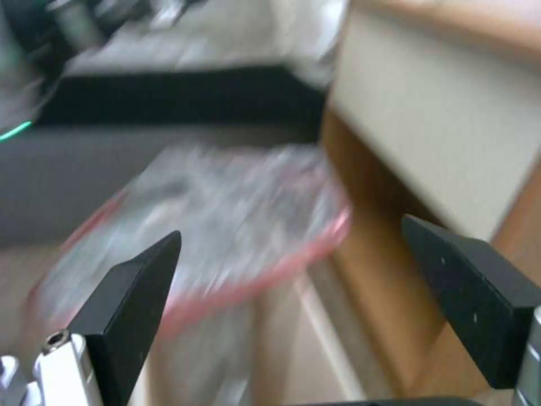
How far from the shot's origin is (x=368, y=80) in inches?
18.68

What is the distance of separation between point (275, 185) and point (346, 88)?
308 millimetres

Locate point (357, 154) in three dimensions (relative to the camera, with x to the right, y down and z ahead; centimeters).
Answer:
(22.1, -9.9, 70.0)

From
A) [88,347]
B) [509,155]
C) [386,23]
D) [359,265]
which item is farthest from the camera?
[359,265]

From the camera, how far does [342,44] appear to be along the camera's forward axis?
0.537 m

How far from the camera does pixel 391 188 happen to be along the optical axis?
804 millimetres

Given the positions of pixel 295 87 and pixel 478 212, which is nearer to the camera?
pixel 478 212

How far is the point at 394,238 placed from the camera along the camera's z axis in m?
0.681

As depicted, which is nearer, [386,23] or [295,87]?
[386,23]

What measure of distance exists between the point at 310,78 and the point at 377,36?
21.4 cm

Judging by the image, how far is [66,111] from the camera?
516 millimetres

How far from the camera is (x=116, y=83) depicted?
0.512m

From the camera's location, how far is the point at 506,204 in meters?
0.286

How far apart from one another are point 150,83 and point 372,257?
1.794 feet

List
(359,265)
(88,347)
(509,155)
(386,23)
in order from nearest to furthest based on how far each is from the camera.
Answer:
(88,347) < (509,155) < (386,23) < (359,265)

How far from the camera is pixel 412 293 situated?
568 millimetres

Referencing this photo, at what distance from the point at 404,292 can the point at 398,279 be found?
0.092ft

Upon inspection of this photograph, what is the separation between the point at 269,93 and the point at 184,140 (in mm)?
210

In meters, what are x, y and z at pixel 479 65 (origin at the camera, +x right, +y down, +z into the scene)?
(0.227, -0.115, 0.296)

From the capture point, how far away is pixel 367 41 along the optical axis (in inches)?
18.30

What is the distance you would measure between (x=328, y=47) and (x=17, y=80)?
584 millimetres

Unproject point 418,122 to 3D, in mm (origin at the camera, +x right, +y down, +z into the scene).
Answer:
(206, -88, 381)

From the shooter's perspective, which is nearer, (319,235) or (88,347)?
(88,347)
